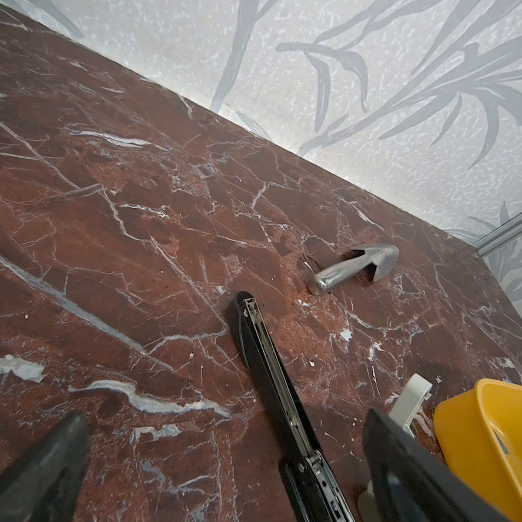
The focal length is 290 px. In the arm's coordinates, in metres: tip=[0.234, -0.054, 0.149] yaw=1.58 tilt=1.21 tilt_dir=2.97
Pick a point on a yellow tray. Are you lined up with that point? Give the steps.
Yellow tray: pixel (503, 464)
Going straight down, the gripper lands at: (128, 479)
Gap right in the image ≈ 0.319 m
Gap up in the image ≈ 0.015 m
Image right, in the arm's axes = (cos(yaw), sin(yaw)) = (cos(1.58), sin(1.58)) = (-0.009, 1.000)
Image up, in the arm's axes = (-sin(yaw), cos(yaw)) = (-1.000, -0.009)
Move = gap right × image right + gap up × image up = 0.319 × (-0.009, 1.000) + 0.015 × (-1.000, -0.009) = (-0.018, 0.319) m
Goal = tip + move = (0.234, -0.054) + (-0.018, 0.319) = (0.216, 0.265) m
Distance to move = √((-0.018)² + 0.319²) = 0.320 m
Lined up (within 0.02 m)? 0.320 ≥ 0.02, so no
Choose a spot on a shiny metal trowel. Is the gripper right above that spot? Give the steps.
Shiny metal trowel: pixel (381, 254)
Going straight down, the gripper lands at: (128, 479)
Gap right in the image ≈ 0.331 m
Gap up in the image ≈ 0.282 m
Image right, in the arm's axes = (cos(yaw), sin(yaw)) = (cos(1.58), sin(1.58)) = (-0.009, 1.000)
Image up, in the arm's axes = (-sin(yaw), cos(yaw)) = (-1.000, -0.009)
Move = gap right × image right + gap up × image up = 0.331 × (-0.009, 1.000) + 0.282 × (-1.000, -0.009) = (-0.285, 0.328) m
Goal = tip + move = (0.234, -0.054) + (-0.285, 0.328) = (-0.051, 0.274) m
Distance to move = √((-0.285)² + 0.328²) = 0.435 m
Lined up (within 0.02 m)? 0.435 ≥ 0.02, so no
